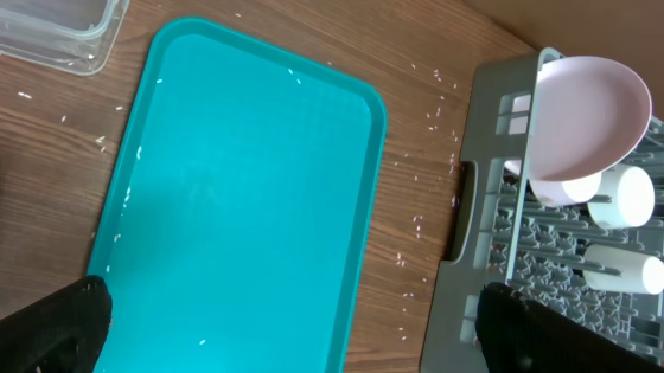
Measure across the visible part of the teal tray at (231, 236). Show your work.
Real size ~ 30.2 cm
Edge pixels: (110, 188), (367, 234)
Apparent size = sqrt((367 - 110)**2 + (234 - 188)**2) = 261 px
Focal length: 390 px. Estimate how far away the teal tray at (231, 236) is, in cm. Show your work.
Distance = focal length * real size / apparent size = 390 * 30.2 / 261 = 45.1 cm
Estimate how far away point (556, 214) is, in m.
0.629
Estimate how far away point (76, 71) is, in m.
0.371
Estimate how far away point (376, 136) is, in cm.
50.9
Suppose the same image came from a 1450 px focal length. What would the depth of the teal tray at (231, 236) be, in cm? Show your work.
Distance = focal length * real size / apparent size = 1450 * 30.2 / 261 = 167.8 cm
